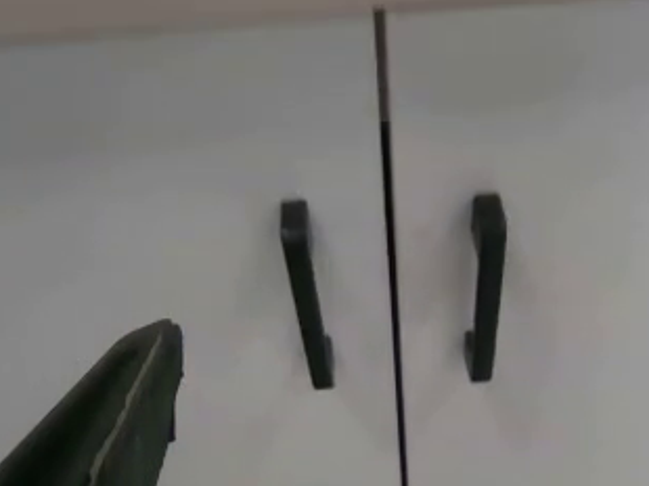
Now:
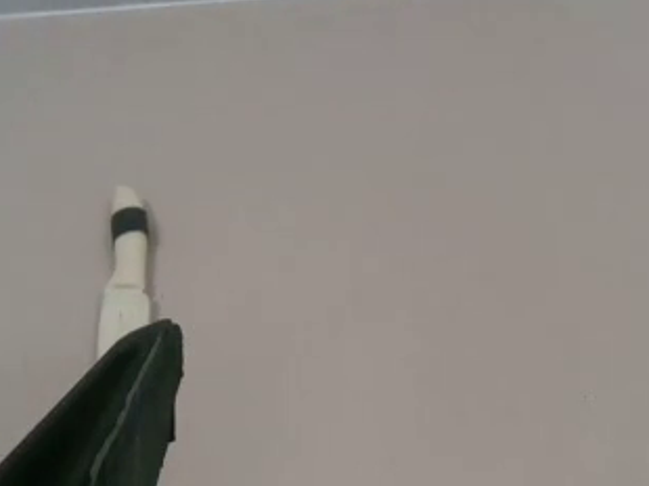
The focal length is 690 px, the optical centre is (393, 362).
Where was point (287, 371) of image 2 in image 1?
out of view
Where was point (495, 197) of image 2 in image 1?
out of view
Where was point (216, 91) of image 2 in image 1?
out of view
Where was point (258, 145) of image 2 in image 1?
out of view
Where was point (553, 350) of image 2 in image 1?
out of view
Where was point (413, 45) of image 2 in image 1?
out of view
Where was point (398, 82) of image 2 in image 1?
out of view
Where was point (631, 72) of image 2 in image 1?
out of view
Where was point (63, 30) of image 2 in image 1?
out of view
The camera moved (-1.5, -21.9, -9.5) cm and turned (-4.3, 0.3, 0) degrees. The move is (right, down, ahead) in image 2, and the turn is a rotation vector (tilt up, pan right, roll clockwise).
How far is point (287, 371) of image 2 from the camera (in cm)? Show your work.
In image 1: out of view, so can't triangulate
Estimated depth ≈ 37.3 cm
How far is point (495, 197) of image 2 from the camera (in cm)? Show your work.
In image 1: out of view, so can't triangulate
Estimated depth ≈ 46.0 cm
